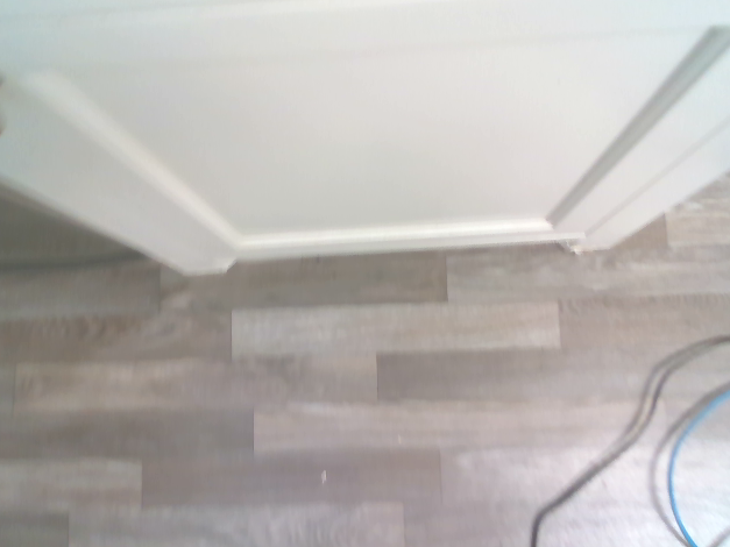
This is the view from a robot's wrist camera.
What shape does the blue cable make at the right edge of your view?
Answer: A curve
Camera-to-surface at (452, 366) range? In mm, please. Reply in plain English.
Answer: The surface at (452, 366) sits 954mm from the camera.
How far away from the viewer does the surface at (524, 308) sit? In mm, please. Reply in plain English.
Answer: From the viewpoint of this photo, the surface at (524, 308) is 960mm away.
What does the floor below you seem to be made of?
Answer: Wood or wood-look planks
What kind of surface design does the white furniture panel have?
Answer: A recessed panel with a raised border
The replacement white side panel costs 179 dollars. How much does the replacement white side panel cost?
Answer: 179 dollars
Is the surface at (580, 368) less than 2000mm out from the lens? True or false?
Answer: True.
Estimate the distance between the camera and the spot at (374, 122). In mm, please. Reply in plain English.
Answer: The camera sees the spot at (374, 122) at a depth of 481mm.
